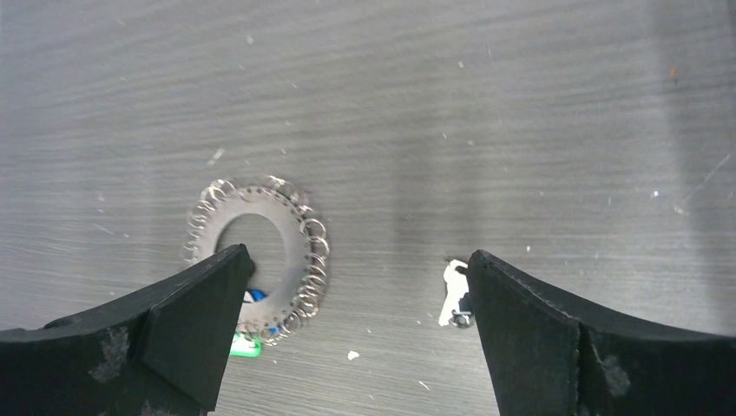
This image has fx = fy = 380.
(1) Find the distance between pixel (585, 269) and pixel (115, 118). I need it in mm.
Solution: 518 millimeters
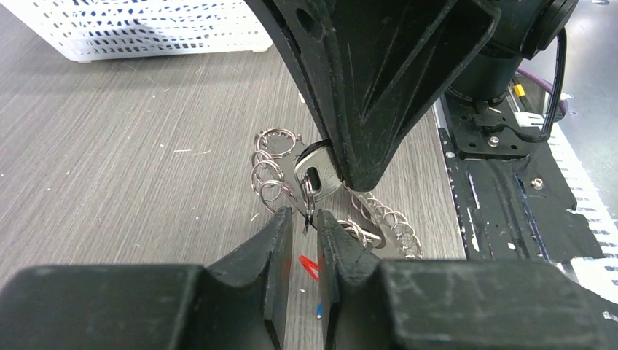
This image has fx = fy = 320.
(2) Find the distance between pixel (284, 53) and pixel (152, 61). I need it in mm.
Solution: 390 millimeters
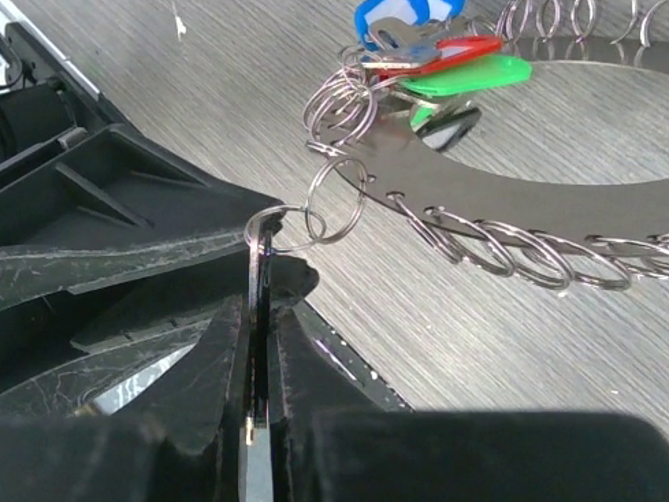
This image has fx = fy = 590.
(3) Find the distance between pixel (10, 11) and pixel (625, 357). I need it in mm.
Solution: 528 millimeters
